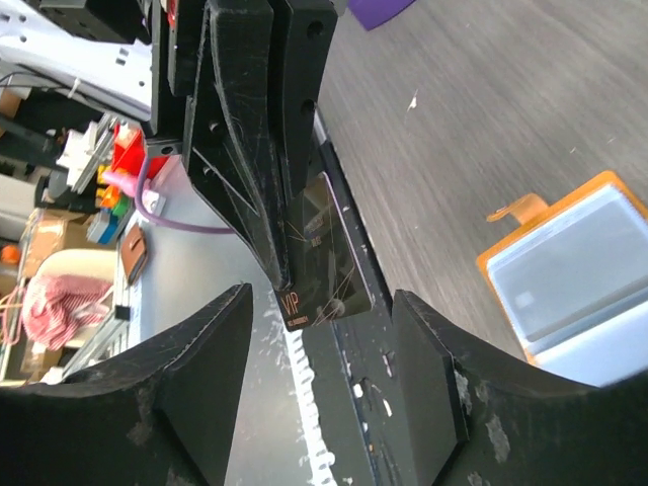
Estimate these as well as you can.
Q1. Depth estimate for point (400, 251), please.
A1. 38.2 cm.

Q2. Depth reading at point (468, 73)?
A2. 38.4 cm.

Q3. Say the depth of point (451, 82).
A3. 39.5 cm.

